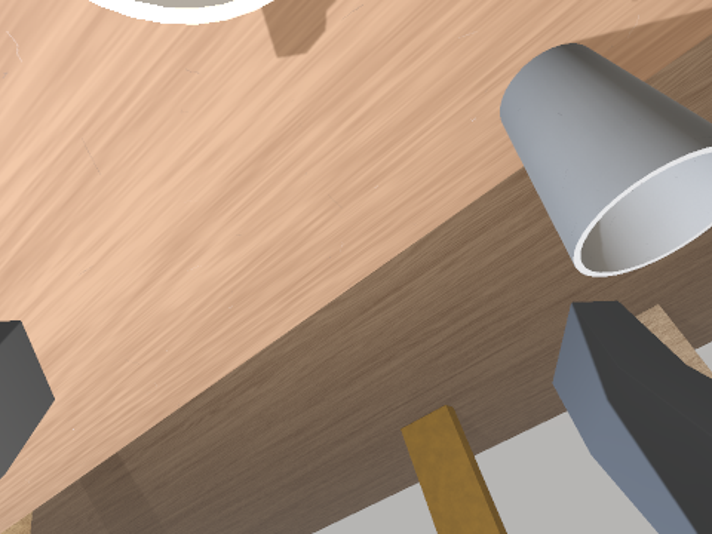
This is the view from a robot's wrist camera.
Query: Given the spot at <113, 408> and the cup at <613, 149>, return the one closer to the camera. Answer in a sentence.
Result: Of the spot at <113, 408> and the cup at <613, 149>, the one in front from the camera's view is the cup at <613, 149>.
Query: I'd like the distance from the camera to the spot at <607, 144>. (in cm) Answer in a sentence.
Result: From where the picture was taken, the spot at <607, 144> is about 19.2 cm away.
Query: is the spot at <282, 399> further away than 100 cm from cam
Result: Yes.
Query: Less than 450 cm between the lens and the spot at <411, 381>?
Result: Yes.
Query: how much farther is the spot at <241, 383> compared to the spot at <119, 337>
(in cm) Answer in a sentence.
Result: The distance from the camera to the spot at <241, 383> exceeds that to the spot at <119, 337> by 187.2 cm.
